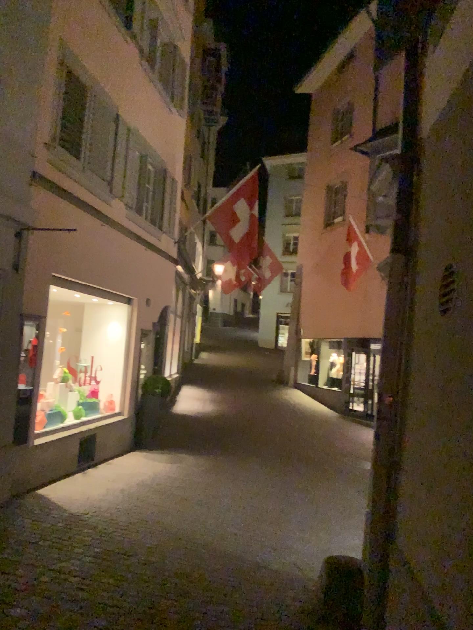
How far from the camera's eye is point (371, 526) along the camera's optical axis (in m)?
3.42

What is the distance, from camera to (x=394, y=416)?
3385 millimetres

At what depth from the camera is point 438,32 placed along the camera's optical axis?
2945mm

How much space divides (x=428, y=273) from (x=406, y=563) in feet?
5.15

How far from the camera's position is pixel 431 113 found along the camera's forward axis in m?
3.04

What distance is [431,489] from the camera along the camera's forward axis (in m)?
2.51

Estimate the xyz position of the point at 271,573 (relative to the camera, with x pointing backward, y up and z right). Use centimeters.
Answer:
(-449, -228, 30)

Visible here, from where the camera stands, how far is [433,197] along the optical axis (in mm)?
3123

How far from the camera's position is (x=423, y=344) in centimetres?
289

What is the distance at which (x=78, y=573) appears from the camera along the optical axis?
4117 mm

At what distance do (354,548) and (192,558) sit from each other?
59.7 inches

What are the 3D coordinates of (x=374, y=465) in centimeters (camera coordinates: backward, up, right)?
(-347, -104, 92)

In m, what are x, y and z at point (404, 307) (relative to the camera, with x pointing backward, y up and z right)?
(-3.24, 0.00, 1.04)

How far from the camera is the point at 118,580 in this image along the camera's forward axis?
4.09m
